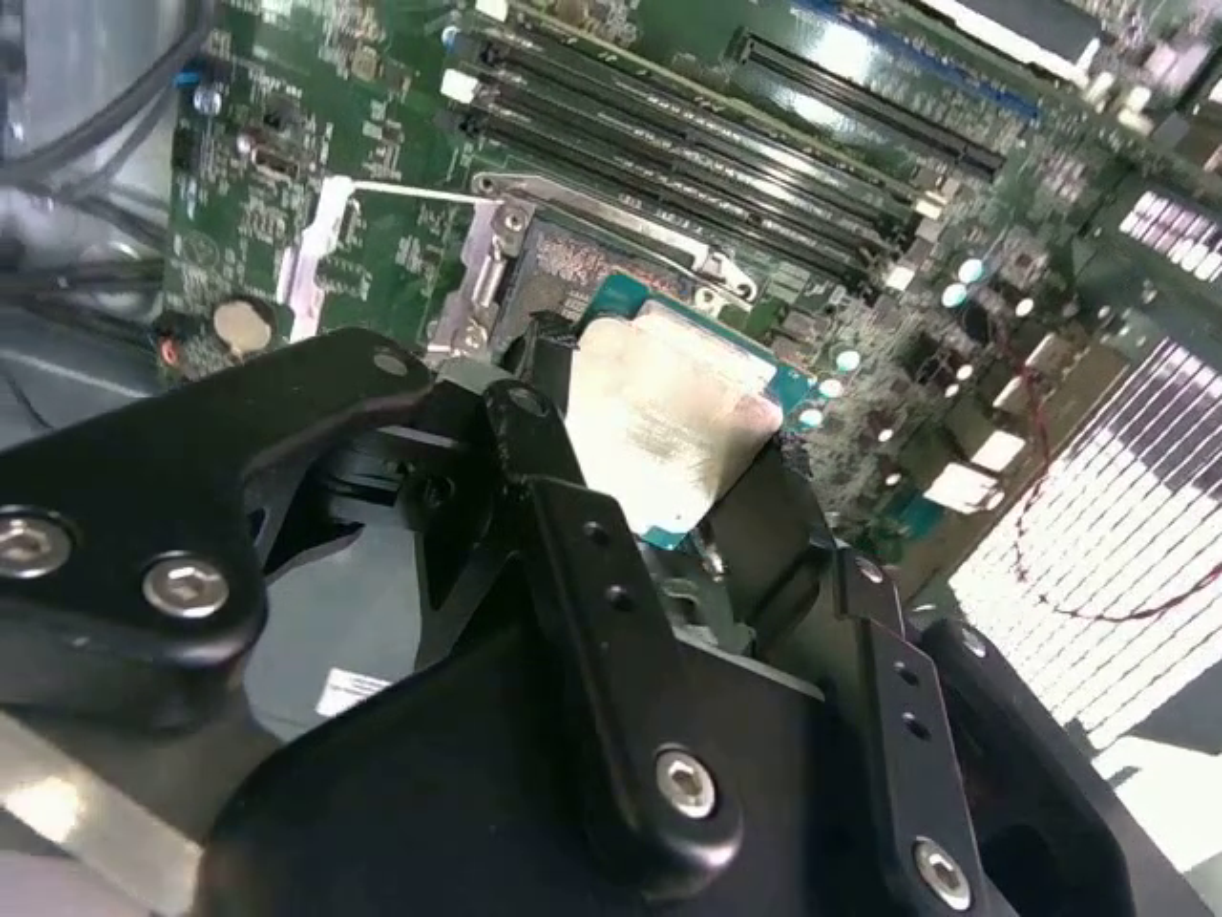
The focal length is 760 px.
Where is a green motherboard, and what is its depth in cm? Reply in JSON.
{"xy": [863, 186], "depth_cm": 24.3}
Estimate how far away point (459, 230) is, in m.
0.254
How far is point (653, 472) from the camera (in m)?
0.153
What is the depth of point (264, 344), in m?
0.273
